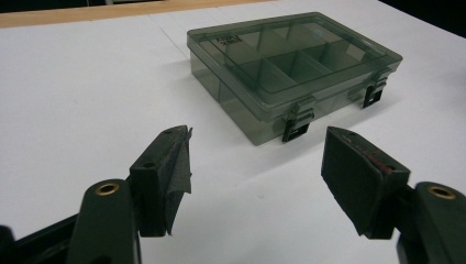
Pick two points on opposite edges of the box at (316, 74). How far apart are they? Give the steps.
Physical span ≈ 21.3 cm
Edges: (206, 90), (400, 62)
Span in pixels = √((400 - 206)² + (90 - 62)²) = 196 px
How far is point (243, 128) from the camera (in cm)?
21.6
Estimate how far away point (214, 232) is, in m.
0.153
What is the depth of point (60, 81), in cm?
23.3
